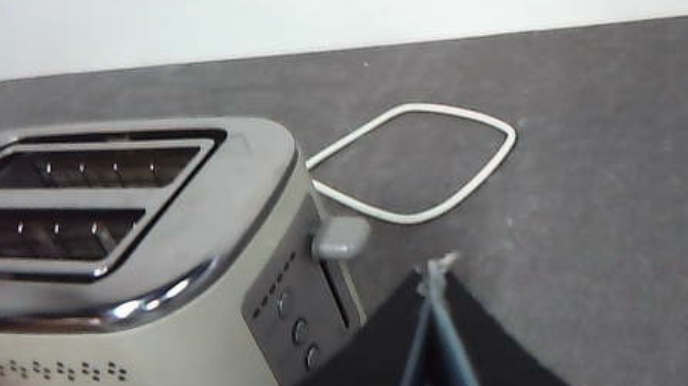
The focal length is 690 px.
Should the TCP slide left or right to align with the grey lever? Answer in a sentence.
In the photo, the grey lever is found to the left of the gripper.
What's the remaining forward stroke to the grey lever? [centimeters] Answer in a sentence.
Projected onto the approach axis, the distance from the fingertips to the grey lever comes to 20.7 centimeters.
